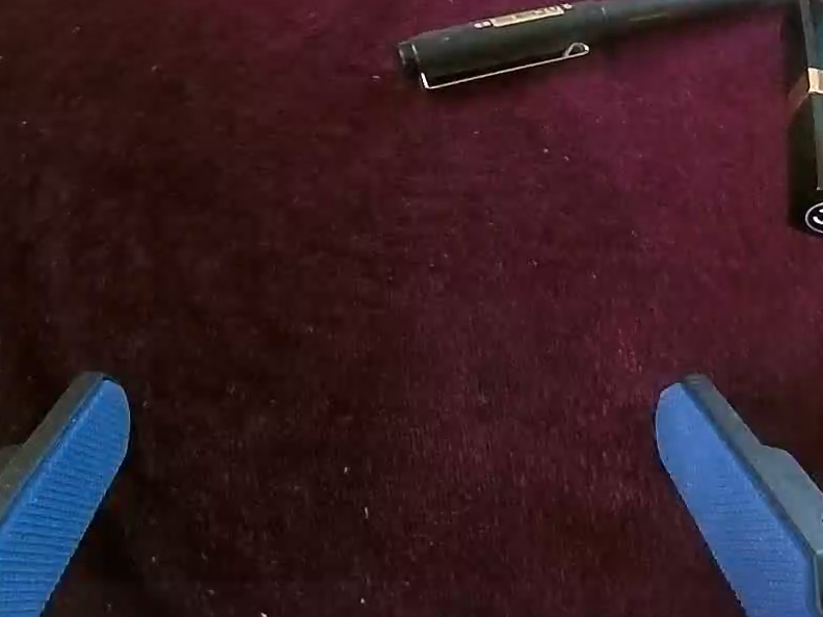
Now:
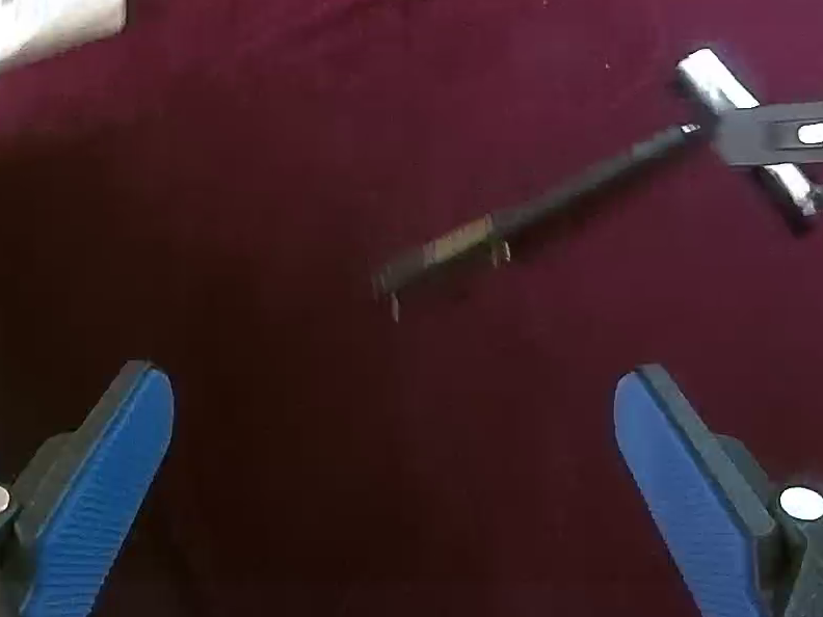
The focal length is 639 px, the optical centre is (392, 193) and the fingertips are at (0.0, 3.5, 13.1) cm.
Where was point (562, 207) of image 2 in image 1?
[654, 19]
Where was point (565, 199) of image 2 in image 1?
[659, 14]
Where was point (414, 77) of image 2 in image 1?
out of view
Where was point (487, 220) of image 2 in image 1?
[564, 11]
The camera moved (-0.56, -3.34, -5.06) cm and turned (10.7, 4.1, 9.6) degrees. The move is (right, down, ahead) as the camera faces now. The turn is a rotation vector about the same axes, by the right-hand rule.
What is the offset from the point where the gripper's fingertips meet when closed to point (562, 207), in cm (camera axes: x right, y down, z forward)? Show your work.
Match in image 1: (654, 19)
Lens distortion: too large to triangulate
Estimated depth ≈ 22.3 cm
Right of the camera = (x − centre x) × depth ÷ focal length = (562 − 392) × 22.3 ÷ 639 = 5.9 cm
Down from the camera = (y − centre y) × depth ÷ focal length = (207 − 193) × 22.3 ÷ 639 = 0.5 cm
From the fingertips = (right, down, depth) − fingertips = (5.9, 0.5, 22.3) − (0.0, 3.5, 13.1) = (5.9, -3.0, 9.2) cm
Between the fingers? no
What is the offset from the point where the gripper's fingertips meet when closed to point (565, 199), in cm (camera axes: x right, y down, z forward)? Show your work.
Match in image 1: (659, 14)
Lens distortion: too large to triangulate
Estimated depth ≈ 22.3 cm
Right of the camera ≈ 6.2 cm
Down from the camera ≈ 0.2 cm
From the fingertips = (right, down, depth) − fingertips = (6.2, 0.2, 22.3) − (0.0, 3.5, 13.1) = (6.2, -3.3, 9.2) cm
Between the fingers? no
